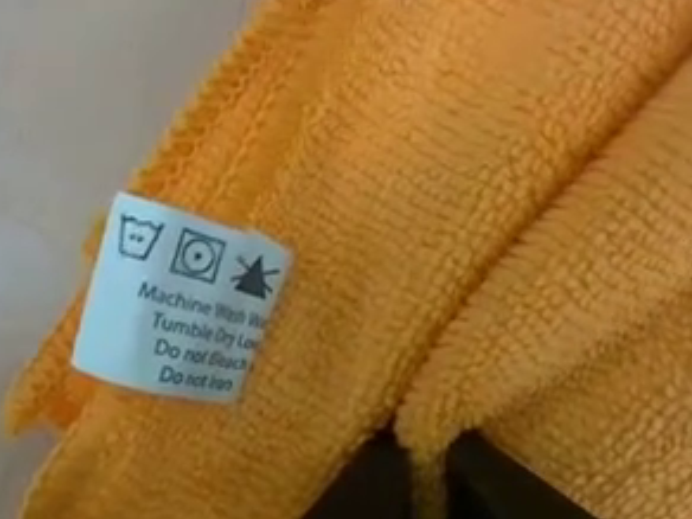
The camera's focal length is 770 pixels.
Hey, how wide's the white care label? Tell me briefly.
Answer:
Just about 2.3 centimetres.
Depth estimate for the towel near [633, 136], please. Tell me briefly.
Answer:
Close to 10.2 centimetres.
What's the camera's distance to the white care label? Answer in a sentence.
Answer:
The camera is 10.0 centimetres from the white care label.
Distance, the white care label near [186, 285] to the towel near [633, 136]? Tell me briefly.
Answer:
roughly 6.3 centimetres
